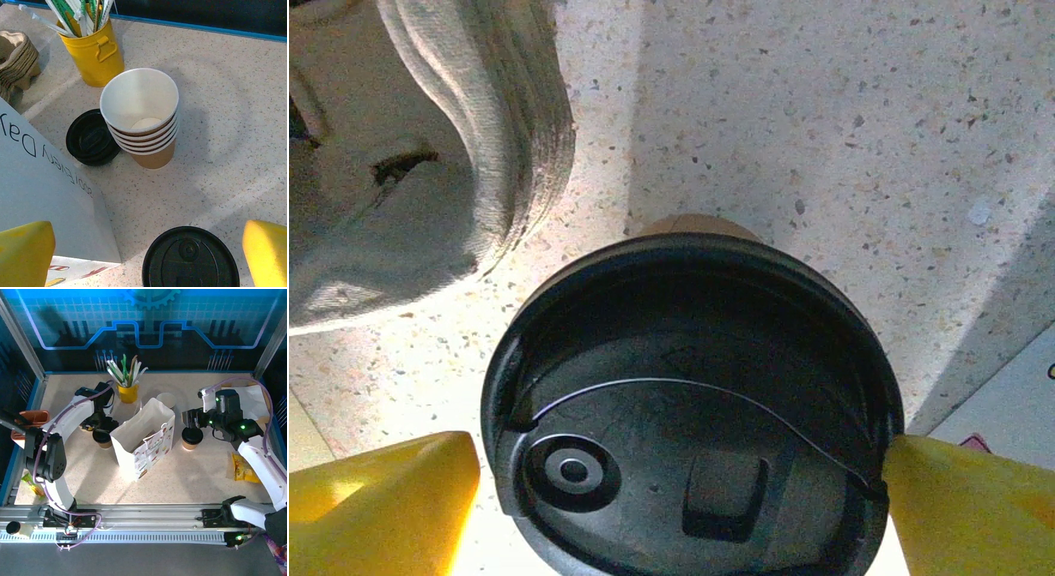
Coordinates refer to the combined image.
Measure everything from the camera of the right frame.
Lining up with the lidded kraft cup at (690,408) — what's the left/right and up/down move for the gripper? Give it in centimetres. Right by 0.2 centimeters, up by 1.8 centimeters.
